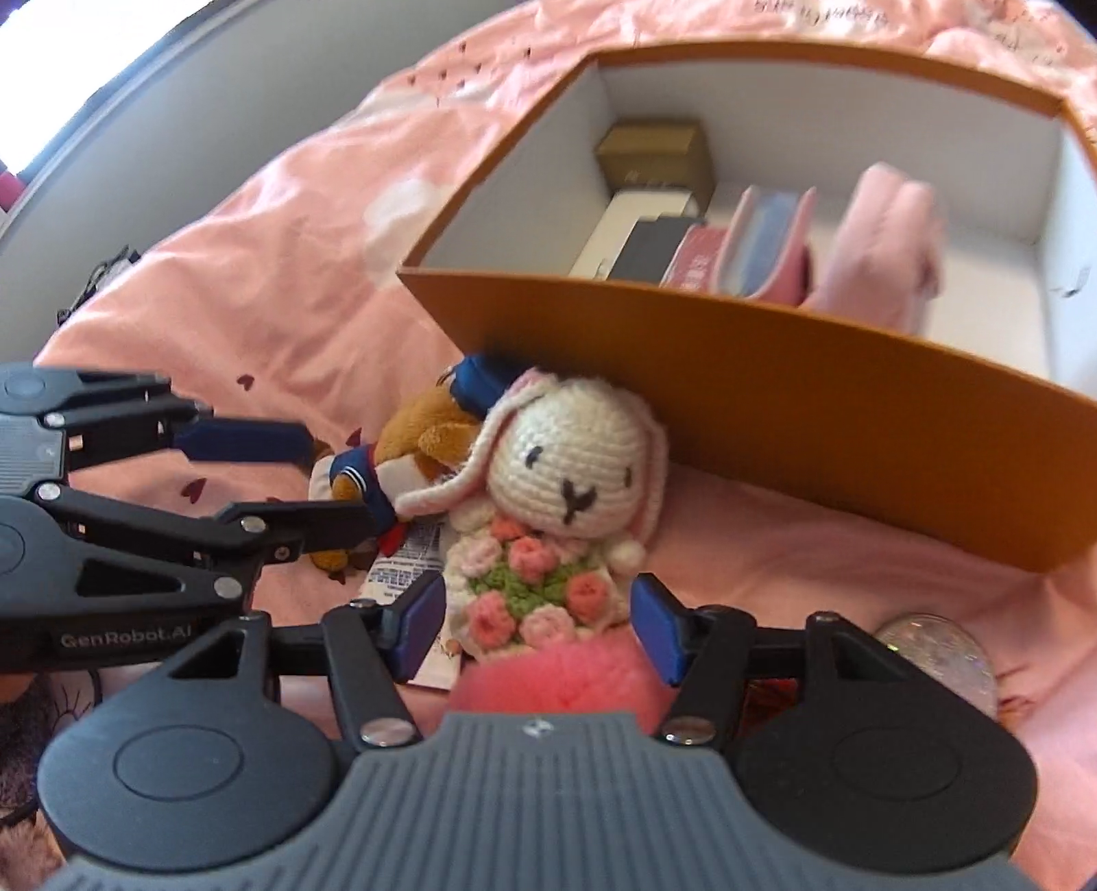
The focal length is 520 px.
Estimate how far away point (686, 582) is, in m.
0.200
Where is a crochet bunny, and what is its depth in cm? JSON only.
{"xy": [554, 502], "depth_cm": 17.2}
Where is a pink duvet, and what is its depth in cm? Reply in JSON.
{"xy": [275, 308], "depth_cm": 26.2}
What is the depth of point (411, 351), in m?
0.274
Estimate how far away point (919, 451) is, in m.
0.131
